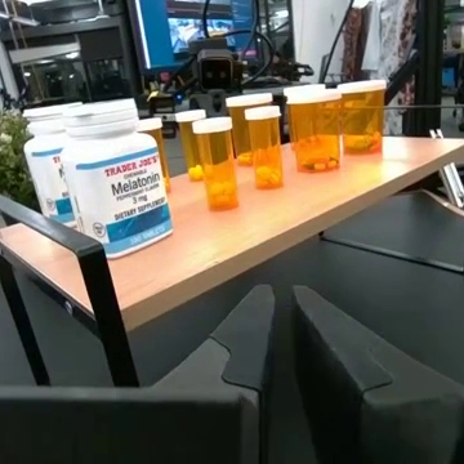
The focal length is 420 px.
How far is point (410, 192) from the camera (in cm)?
74.1
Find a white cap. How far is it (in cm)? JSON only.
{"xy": [215, 124], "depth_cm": 27.7}
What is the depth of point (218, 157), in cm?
28.6
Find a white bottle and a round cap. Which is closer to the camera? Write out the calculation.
White bottle: at (110, 154), depth ≈ 22.0 cm
Round cap: at (258, 114), depth ≈ 31.2 cm
Comparison: 22.0 < 31.2
Answer: white bottle
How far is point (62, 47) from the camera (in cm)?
389.5
